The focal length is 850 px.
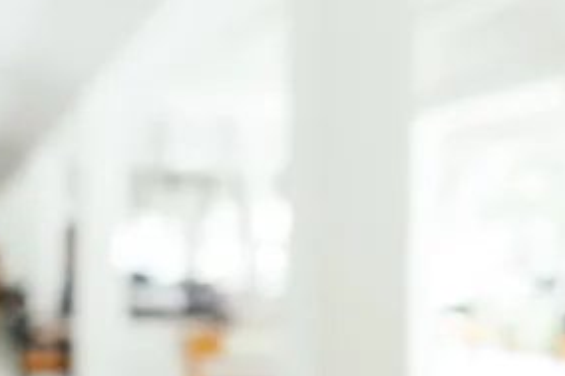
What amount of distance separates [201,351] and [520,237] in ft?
22.4

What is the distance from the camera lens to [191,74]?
7.82m

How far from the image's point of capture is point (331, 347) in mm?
2252

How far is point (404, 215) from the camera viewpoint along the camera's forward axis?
7.69ft

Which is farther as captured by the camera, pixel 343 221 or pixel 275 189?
pixel 275 189

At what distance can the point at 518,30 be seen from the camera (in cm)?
647

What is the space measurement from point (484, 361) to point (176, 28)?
22.2 ft

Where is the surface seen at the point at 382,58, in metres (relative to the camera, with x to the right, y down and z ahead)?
(0.27, -0.34, 2.35)

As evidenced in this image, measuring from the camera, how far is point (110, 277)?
6.44 meters

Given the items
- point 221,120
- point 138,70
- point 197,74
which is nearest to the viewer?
point 138,70

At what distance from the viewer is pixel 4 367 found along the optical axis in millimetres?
9742

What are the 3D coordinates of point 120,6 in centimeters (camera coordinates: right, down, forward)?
(-87, -96, 467)

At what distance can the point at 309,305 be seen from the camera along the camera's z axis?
7.56 feet

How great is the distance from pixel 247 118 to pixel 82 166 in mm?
3500

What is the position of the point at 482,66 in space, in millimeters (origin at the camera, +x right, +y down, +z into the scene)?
(1630, -980, 7162)

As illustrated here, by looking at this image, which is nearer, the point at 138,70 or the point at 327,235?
the point at 327,235

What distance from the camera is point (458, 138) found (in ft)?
32.4

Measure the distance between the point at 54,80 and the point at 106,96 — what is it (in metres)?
0.48

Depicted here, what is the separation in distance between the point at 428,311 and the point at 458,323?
12.8 feet

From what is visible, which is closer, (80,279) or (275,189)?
(80,279)

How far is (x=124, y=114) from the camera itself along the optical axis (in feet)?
21.8

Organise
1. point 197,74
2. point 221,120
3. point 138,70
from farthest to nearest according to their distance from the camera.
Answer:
1. point 221,120
2. point 197,74
3. point 138,70

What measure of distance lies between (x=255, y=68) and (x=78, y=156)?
1.83m
